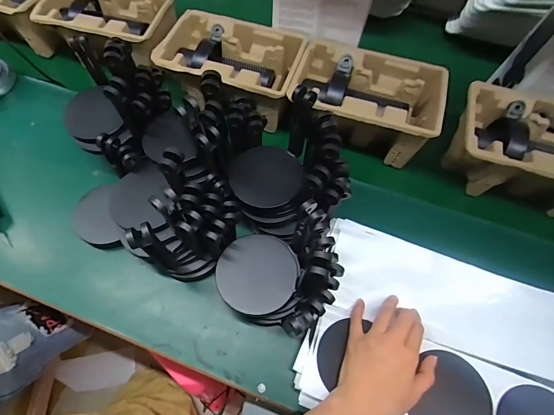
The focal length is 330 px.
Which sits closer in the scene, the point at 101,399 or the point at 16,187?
the point at 16,187

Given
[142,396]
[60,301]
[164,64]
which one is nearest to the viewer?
[60,301]

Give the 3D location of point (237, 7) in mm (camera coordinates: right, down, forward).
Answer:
(-214, -1057, 1725)

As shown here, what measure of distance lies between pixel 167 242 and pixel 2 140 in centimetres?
40.2

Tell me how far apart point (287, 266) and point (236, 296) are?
2.83 inches

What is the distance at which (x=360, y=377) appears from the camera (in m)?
0.35

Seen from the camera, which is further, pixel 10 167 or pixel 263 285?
pixel 10 167

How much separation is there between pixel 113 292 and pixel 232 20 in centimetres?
47.9

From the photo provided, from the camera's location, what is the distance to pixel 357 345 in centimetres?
37.2

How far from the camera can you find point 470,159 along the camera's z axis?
1.610ft

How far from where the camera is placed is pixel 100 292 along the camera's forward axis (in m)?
0.45

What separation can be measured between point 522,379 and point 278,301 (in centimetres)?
28.7

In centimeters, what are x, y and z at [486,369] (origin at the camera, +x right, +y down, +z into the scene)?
(23.9, 18.6, 39.6)

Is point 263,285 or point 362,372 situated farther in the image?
point 263,285

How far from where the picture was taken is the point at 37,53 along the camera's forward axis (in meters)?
0.63

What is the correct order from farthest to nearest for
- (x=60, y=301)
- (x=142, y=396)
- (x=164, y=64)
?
(x=142, y=396)
(x=164, y=64)
(x=60, y=301)

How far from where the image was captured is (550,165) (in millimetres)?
445

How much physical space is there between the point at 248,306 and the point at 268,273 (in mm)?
46

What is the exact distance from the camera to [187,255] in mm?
429

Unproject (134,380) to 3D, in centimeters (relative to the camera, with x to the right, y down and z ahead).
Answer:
(-44.5, 54.0, 99.4)

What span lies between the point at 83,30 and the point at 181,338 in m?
0.53

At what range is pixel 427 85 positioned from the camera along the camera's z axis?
1.839 feet

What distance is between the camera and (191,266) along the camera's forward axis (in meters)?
0.45
